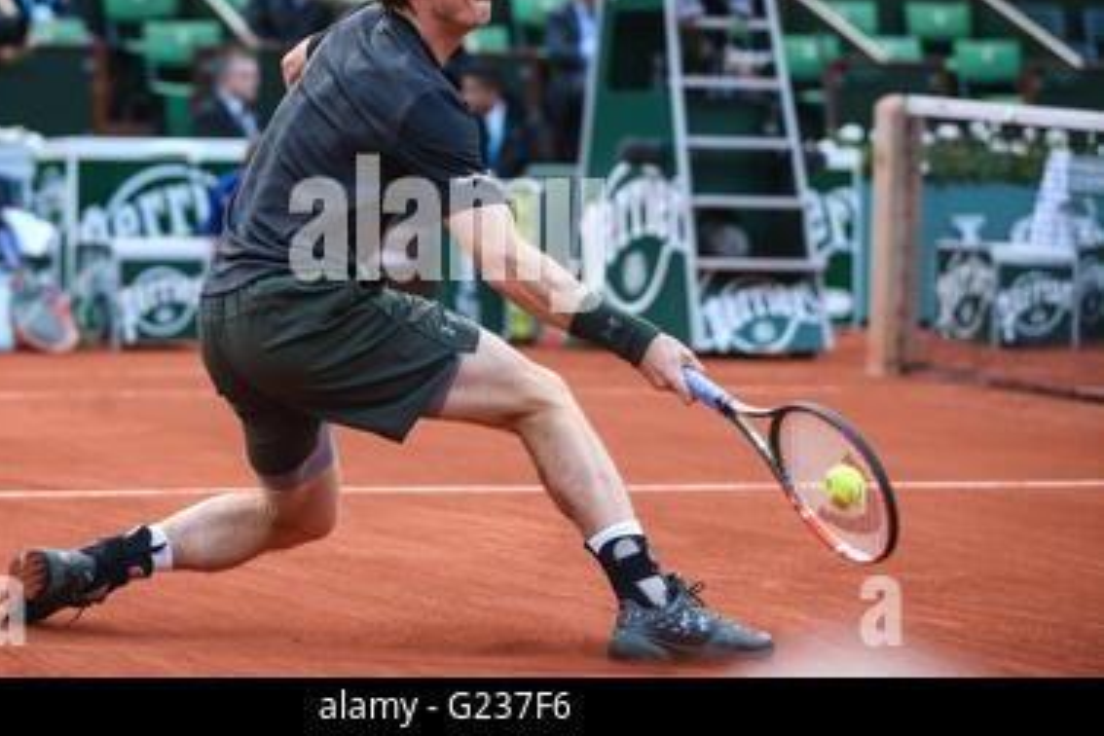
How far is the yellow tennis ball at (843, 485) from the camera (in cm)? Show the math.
Endpoints: (845, 462), (845, 509)
Physical size ≈ 10.6 cm
Size in the image = 509 - 462 = 47 px
Focal length ≈ 2180 px
Distance = focal length · physical size / size in the image = 2180 · 10.6 / 47 = 491.7 cm
